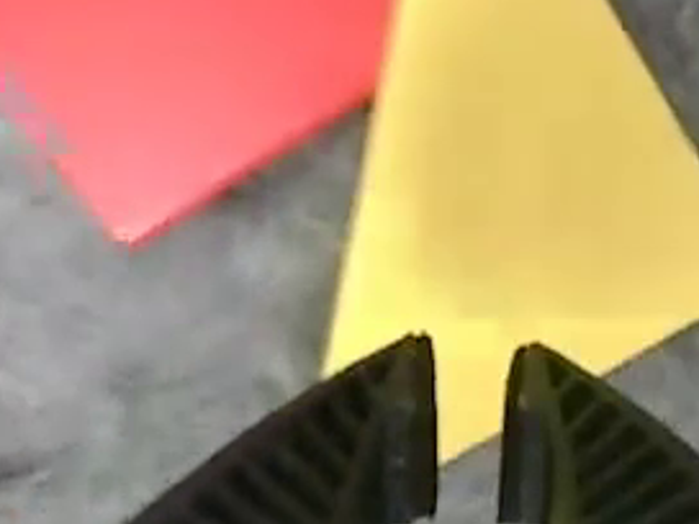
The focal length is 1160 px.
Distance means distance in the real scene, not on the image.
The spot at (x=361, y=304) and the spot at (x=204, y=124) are 1 inch apart.
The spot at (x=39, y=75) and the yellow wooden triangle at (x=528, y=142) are 2 inches apart.
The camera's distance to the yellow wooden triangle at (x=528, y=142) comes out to 5 inches.
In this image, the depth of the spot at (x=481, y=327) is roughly 6 inches.
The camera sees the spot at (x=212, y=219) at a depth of 6 inches.
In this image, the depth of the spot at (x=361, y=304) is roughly 6 inches.
